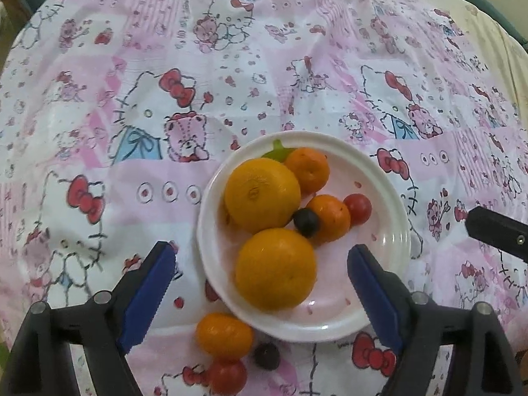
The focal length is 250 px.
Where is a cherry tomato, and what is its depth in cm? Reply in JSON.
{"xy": [358, 208], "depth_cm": 22.5}
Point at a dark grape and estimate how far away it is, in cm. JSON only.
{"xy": [267, 355], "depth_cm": 16.5}
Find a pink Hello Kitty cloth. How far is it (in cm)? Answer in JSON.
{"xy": [218, 60], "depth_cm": 29.2}
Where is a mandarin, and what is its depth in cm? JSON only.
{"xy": [224, 335], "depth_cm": 15.3}
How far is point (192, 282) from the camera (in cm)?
18.5
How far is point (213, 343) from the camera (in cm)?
14.9
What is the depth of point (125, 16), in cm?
28.2
